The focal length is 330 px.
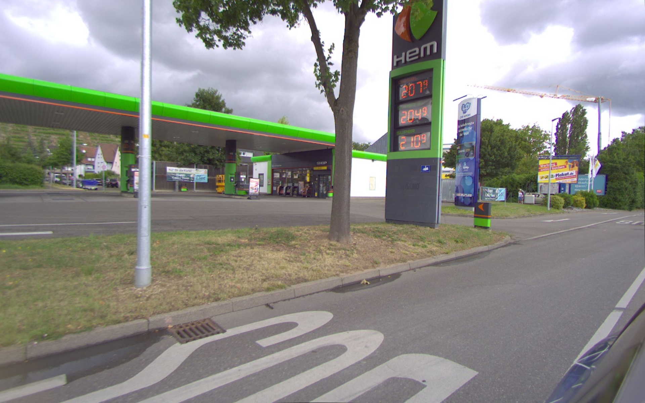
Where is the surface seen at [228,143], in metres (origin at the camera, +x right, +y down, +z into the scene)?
(-7.26, -4.18, 26.90)

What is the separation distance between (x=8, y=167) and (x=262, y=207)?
42.9 m

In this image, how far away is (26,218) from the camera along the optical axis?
8.97 metres

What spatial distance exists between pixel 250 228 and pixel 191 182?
3575cm

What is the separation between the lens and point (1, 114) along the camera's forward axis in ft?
64.0

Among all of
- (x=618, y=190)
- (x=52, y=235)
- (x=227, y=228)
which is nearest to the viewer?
(x=52, y=235)

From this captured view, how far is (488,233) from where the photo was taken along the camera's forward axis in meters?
10.6

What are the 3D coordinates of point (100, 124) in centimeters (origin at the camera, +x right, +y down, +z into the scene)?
(-1433, -465, 2195)

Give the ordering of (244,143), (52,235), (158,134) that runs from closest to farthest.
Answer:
(52,235)
(158,134)
(244,143)

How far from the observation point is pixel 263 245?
713 cm

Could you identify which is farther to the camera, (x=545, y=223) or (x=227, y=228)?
(x=545, y=223)

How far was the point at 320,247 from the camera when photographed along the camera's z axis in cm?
712

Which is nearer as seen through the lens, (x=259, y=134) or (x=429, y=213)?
(x=429, y=213)

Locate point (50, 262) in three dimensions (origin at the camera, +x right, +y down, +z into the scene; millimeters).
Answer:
(-3951, 922, 4922)

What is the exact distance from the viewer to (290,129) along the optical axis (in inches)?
991

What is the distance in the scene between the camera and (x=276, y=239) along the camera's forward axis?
7.65 metres

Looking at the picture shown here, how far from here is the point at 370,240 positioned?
7859 mm

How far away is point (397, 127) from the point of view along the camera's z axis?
1239 cm

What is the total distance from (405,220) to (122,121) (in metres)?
18.4

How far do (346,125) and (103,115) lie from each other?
56.9 feet

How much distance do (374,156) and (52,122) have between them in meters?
24.9

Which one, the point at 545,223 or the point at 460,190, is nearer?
the point at 545,223

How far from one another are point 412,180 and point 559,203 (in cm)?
2974
